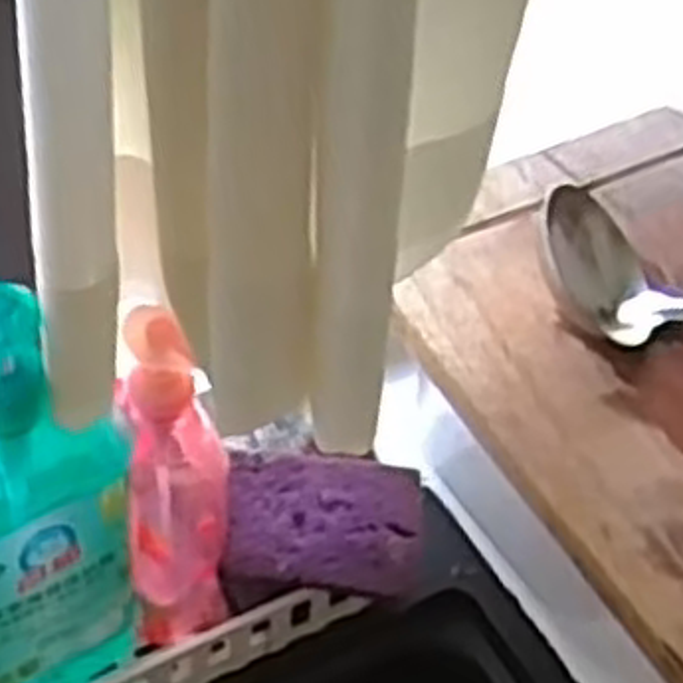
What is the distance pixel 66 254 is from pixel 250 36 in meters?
0.111

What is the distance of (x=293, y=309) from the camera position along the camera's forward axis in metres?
0.494

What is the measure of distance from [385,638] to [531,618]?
94 millimetres

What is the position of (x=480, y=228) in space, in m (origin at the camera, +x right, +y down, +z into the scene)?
(0.080, -0.066, 0.781)

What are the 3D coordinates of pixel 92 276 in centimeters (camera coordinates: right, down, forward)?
(-9.3, -2.4, 49.1)

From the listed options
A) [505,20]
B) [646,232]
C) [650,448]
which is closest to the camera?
[505,20]

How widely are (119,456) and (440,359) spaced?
0.199m

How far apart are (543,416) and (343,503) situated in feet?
0.368

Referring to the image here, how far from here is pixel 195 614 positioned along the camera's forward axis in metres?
0.722

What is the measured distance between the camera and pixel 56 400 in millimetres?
526

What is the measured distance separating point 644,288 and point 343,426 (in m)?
0.301

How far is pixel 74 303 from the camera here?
0.492 metres

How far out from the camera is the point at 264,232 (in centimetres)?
46.5

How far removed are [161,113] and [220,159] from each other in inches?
1.19

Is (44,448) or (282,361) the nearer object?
(282,361)

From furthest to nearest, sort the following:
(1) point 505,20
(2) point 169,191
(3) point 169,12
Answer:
1. (1) point 505,20
2. (2) point 169,191
3. (3) point 169,12

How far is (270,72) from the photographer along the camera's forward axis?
419mm

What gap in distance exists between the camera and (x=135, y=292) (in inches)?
23.75

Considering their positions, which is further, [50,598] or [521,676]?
[521,676]

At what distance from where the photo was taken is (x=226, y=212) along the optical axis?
0.460 meters

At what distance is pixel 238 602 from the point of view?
2.394ft

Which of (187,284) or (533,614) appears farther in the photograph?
(533,614)

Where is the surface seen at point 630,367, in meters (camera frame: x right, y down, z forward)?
(0.153, 0.013, 0.722)
